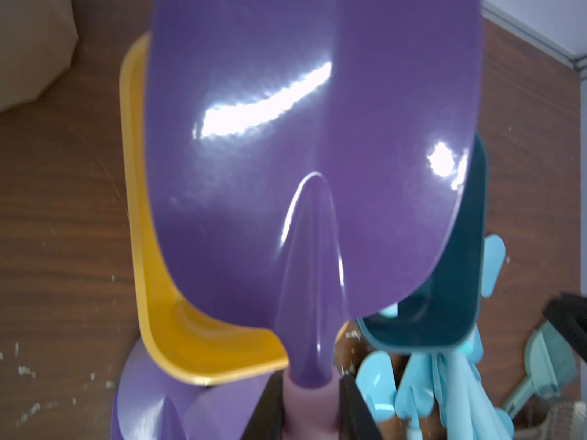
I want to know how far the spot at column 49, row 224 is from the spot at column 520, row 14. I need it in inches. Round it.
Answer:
Going straight from the spot at column 49, row 224 to the spot at column 520, row 14 covers 29 inches.
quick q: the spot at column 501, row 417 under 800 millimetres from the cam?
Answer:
Yes.
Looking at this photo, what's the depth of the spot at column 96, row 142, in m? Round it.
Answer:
In camera coordinates, the spot at column 96, row 142 has a depth of 0.23 metres.
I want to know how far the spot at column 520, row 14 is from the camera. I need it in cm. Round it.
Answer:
The camera sees the spot at column 520, row 14 at a depth of 43 centimetres.
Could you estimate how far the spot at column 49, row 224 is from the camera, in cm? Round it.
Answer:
In camera coordinates, the spot at column 49, row 224 has a depth of 21 centimetres.
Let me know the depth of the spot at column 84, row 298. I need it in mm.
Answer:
From the viewpoint of this photo, the spot at column 84, row 298 is 215 millimetres away.
